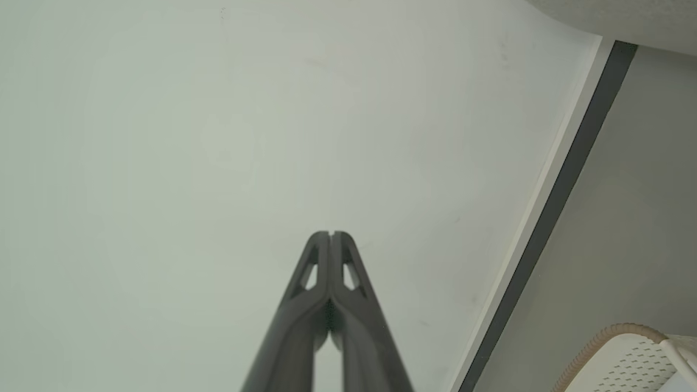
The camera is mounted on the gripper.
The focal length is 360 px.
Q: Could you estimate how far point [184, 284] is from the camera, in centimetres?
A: 69.4 centimetres
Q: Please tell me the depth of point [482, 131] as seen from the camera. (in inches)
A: 23.7 inches
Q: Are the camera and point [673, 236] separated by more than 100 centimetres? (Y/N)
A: N
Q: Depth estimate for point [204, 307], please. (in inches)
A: 28.6 inches
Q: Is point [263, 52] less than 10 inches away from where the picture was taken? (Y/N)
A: N
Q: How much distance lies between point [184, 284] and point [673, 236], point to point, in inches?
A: 31.6 inches
